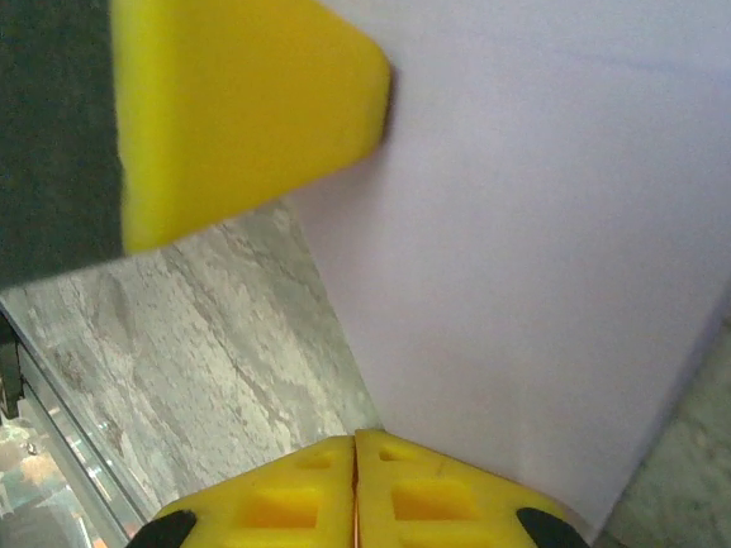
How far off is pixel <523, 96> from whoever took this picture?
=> about 6.1 centimeters
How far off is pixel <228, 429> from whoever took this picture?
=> about 13.2 centimeters
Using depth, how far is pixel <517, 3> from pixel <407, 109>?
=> about 2.0 centimeters
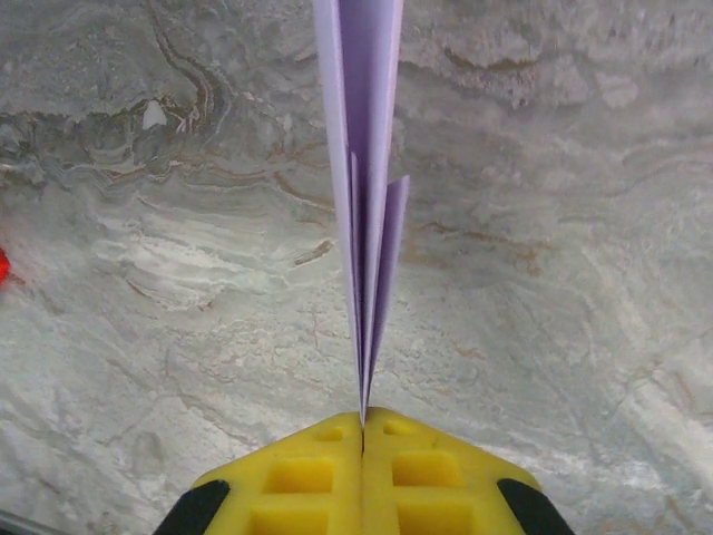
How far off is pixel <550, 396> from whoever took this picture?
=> about 17.7 centimeters
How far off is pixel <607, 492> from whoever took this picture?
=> about 16.9 centimeters
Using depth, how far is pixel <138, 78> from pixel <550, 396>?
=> about 30.2 centimeters
